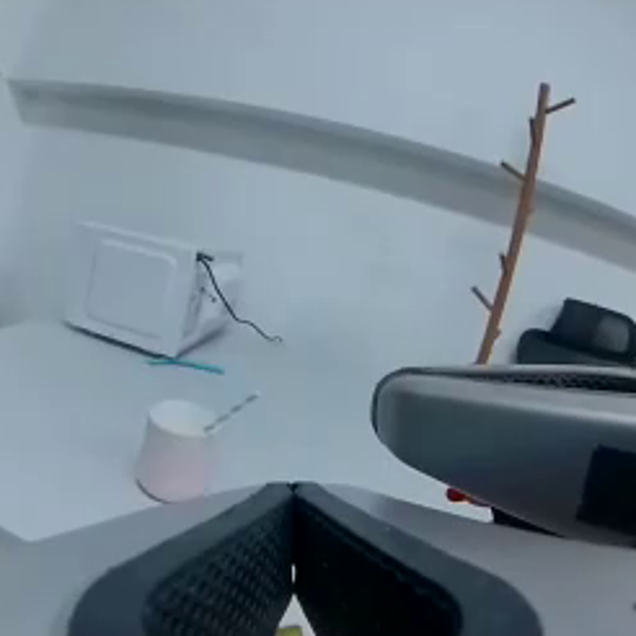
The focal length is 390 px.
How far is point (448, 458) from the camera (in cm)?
9.2
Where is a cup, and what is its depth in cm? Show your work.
Pixel: (179, 453)
Edges: (143, 444), (214, 459)
Apparent size = sqrt((214 - 143)^2 + (459 - 444)^2) = 73 px
Actual size ≈ 7.7 cm
Depth = focal length * actual size / apparent size = 390 * 7.7 / 73 = 41.1 cm
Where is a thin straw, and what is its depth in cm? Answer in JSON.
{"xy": [228, 404], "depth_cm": 69.1}
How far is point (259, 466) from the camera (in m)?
0.52
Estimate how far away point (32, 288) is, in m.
1.44
